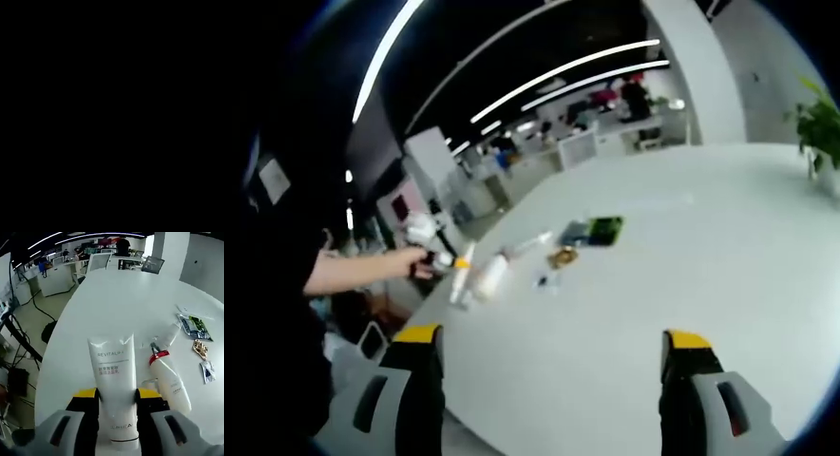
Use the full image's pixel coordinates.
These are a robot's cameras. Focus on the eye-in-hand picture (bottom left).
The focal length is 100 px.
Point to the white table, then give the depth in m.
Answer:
(120, 311), 0.293 m

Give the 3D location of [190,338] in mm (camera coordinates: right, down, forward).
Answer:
(238, -17, 229)

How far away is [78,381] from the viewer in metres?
0.175

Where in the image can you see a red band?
[159,355]

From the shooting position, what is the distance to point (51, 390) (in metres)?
0.160

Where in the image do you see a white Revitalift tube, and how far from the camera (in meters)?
(114,386), 0.096 meters

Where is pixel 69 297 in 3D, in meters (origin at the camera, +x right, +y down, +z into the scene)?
(-0.947, -0.998, 1.845)

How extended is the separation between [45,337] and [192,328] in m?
1.181

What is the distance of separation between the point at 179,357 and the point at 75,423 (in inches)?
9.58

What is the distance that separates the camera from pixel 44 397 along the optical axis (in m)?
0.150

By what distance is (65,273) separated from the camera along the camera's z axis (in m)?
1.555

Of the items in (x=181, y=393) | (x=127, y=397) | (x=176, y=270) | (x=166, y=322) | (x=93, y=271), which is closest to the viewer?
(x=127, y=397)

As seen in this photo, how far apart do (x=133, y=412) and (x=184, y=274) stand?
12.672ft

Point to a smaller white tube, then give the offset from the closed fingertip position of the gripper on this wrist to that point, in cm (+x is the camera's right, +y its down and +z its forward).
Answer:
(168, 335), offset (12.7, -7.0, 7.9)

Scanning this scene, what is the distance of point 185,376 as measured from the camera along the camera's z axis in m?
0.167

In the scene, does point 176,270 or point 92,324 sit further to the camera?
point 176,270

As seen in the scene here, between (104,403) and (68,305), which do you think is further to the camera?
(68,305)

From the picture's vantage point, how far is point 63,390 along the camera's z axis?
16.3 centimetres

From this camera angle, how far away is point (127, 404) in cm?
9.8

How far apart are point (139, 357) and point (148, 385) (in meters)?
0.066

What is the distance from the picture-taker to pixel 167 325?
0.259m
